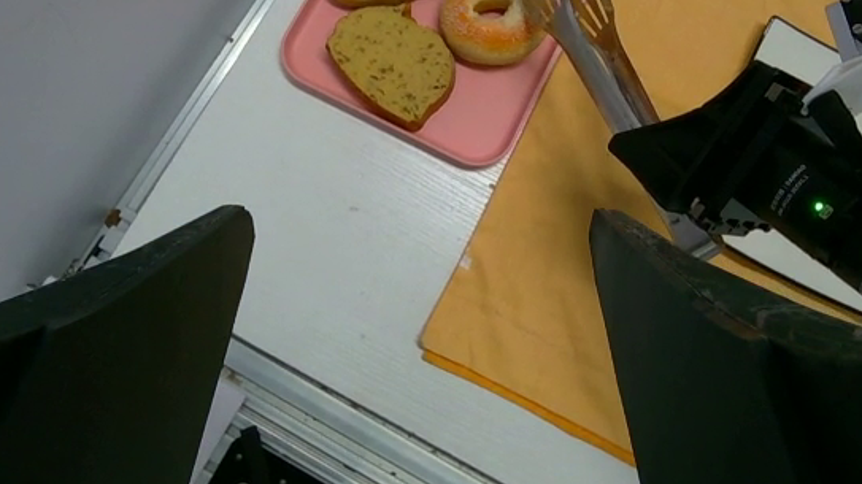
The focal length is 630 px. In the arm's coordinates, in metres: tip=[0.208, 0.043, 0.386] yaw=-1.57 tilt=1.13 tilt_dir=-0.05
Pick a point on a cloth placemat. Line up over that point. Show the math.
Cloth placemat: pixel (518, 324)
Going straight down, the gripper lands at: (393, 282)
Offset right in the picture ≈ 0.103 m
Offset up in the picture ≈ -0.033 m
Picture right, in the arm's axes = (cos(yaw), sin(yaw)) = (cos(-1.57), sin(-1.57)) = (0.001, -1.000)
Picture up, in the arm's axes = (-sin(yaw), cos(yaw)) = (1.000, 0.001)
Move = offset right × picture right + offset up × picture up = 0.103 × (0.001, -1.000) + (-0.033) × (1.000, 0.001) = (-0.033, -0.103) m
Goal = tip + move = (0.208, 0.043) + (-0.033, -0.103) = (0.175, -0.060) m
Length of the move = √((-0.033)² + (-0.103)²) = 0.108 m
Lined up before moving (within 0.02 m)? 0.108 ≥ 0.02, so no
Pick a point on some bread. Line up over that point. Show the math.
Bread: pixel (397, 62)
Going straight down, the gripper lands at: (393, 282)
Offset right in the picture ≈ -0.001 m
Offset up in the picture ≈ 0.181 m
Picture right, in the arm's axes = (cos(yaw), sin(yaw)) = (cos(-1.57), sin(-1.57)) = (0.001, -1.000)
Picture up, in the arm's axes = (-sin(yaw), cos(yaw)) = (1.000, 0.001)
Move = offset right × picture right + offset up × picture up = -0.001 × (0.001, -1.000) + 0.181 × (1.000, 0.001) = (0.181, 0.001) m
Goal = tip + move = (0.208, 0.043) + (0.181, 0.001) = (0.389, 0.044) m
Length of the move = √(0.181² + 0.001²) = 0.181 m
Lined up before moving (within 0.02 m)? 0.181 ≥ 0.02, so no
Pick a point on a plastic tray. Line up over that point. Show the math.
Plastic tray: pixel (478, 122)
Going straight down, the gripper lands at: (393, 282)
Offset right in the picture ≈ 0.071 m
Offset up in the picture ≈ 0.137 m
Picture right, in the arm's axes = (cos(yaw), sin(yaw)) = (cos(-1.57), sin(-1.57)) = (0.001, -1.000)
Picture up, in the arm's axes = (-sin(yaw), cos(yaw)) = (1.000, 0.001)
Move = offset right × picture right + offset up × picture up = 0.071 × (0.001, -1.000) + 0.137 × (1.000, 0.001) = (0.137, -0.071) m
Goal = tip + move = (0.208, 0.043) + (0.137, -0.071) = (0.345, -0.028) m
Length of the move = √(0.137² + (-0.071)²) = 0.154 m
Lined up before moving (within 0.02 m)? 0.154 ≥ 0.02, so no
